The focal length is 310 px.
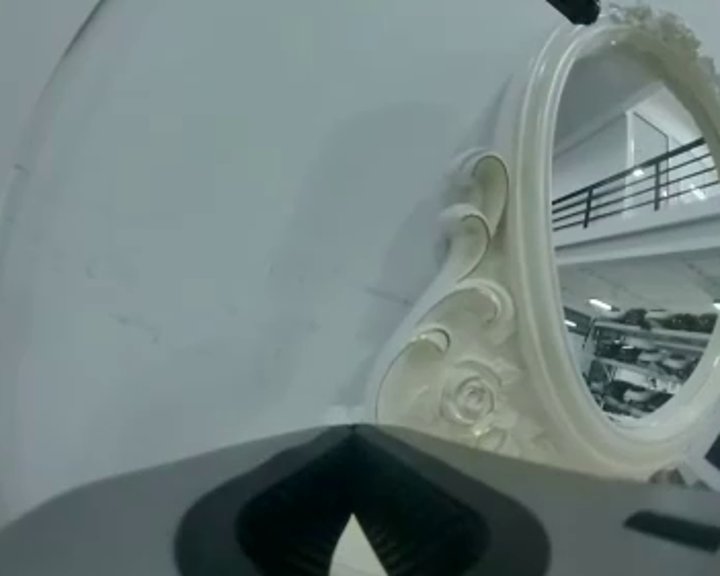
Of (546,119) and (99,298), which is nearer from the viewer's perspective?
(546,119)

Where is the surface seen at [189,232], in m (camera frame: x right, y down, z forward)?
(-0.197, -0.063, 0.326)

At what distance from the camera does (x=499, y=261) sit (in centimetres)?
27.4

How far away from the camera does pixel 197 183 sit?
0.327m

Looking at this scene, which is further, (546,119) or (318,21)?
(318,21)

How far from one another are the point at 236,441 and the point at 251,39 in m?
0.510

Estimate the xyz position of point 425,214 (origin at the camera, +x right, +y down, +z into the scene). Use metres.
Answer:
(0.072, -0.081, 0.329)

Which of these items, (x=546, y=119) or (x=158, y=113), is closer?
(x=546, y=119)

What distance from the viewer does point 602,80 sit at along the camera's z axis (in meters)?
0.316

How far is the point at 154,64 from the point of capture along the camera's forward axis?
0.328 metres

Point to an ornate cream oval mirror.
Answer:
(657, 267)

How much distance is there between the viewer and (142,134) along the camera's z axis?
32.7cm

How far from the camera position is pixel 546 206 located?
26.4 centimetres

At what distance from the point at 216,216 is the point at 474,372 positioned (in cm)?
31.6

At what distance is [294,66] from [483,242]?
0.311 meters

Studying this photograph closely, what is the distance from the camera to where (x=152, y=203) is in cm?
32.6

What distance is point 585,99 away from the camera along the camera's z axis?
0.314m

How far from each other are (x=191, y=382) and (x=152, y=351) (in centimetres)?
6.2
